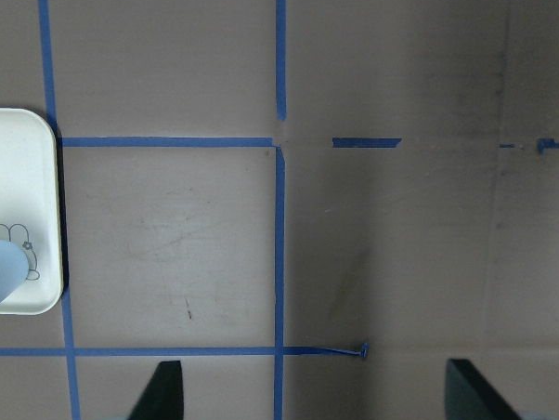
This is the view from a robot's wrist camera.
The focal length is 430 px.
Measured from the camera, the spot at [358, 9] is 438 mm away.
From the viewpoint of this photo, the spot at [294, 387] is 509 mm away.
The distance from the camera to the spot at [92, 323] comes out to 492 mm.
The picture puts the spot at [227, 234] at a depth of 476 mm.
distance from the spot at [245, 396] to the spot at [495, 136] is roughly 409 mm
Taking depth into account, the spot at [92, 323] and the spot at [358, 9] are 449 mm apart.
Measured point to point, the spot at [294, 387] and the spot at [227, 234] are 201 mm apart.
